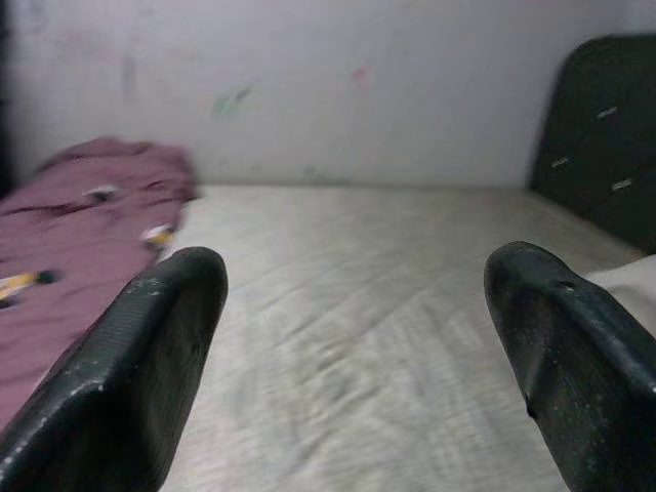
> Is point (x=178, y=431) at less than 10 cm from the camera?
Yes.
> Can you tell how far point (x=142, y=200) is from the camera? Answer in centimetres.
Approximately 112.3 cm.
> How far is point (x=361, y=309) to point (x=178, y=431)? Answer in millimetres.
Estimated: 737 mm.
